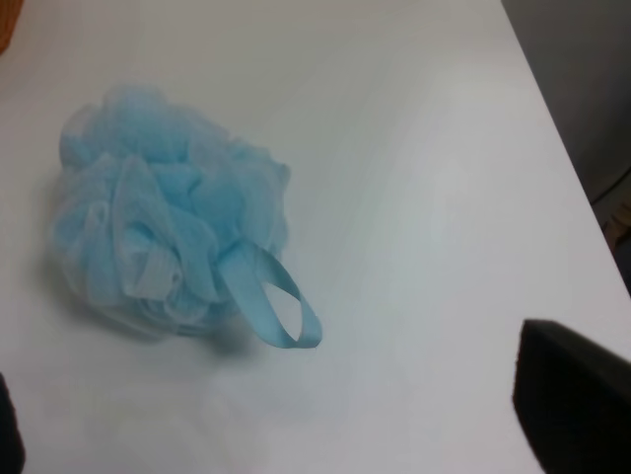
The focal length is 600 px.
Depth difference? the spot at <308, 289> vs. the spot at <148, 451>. 0.062 metres.
